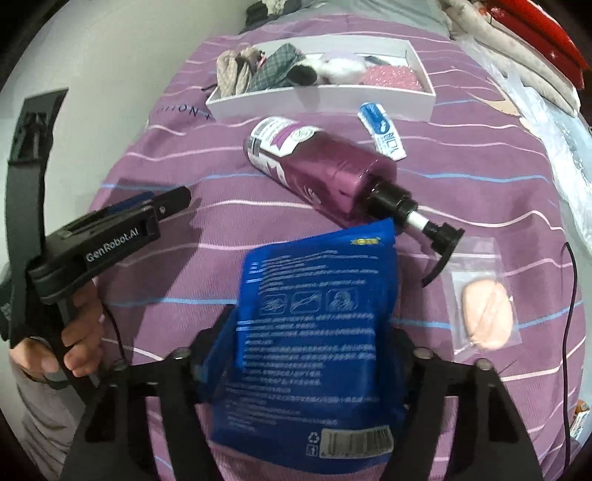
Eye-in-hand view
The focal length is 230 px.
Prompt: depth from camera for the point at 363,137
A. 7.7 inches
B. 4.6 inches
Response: A

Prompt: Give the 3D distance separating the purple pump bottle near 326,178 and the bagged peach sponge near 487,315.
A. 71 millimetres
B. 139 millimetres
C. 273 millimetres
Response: B

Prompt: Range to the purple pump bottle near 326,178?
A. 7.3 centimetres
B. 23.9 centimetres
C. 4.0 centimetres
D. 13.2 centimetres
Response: D

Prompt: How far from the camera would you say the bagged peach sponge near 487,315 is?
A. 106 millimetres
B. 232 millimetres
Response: A

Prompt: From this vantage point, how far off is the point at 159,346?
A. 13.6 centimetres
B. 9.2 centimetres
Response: A

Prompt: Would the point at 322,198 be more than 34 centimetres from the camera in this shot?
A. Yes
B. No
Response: B

